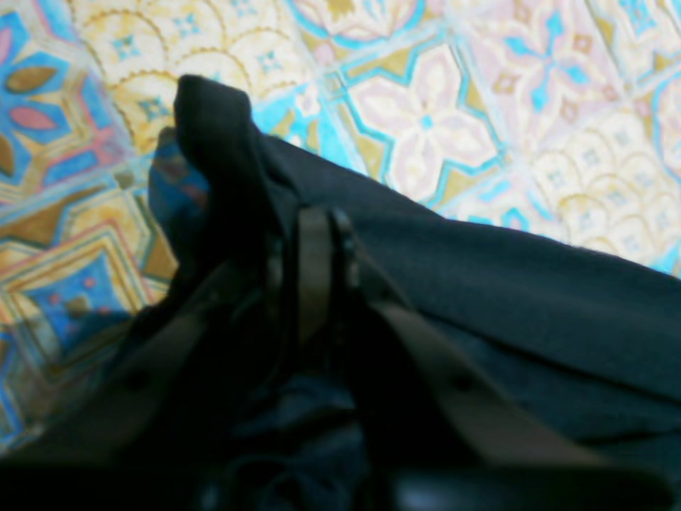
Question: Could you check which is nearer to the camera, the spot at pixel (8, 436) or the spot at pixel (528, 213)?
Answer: the spot at pixel (8, 436)

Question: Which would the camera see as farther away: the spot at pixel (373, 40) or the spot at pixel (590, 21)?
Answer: the spot at pixel (590, 21)

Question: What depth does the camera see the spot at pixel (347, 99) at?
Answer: 0.191 meters

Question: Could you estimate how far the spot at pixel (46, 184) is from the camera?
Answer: 0.145 meters

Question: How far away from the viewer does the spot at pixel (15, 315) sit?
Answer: 0.137 meters

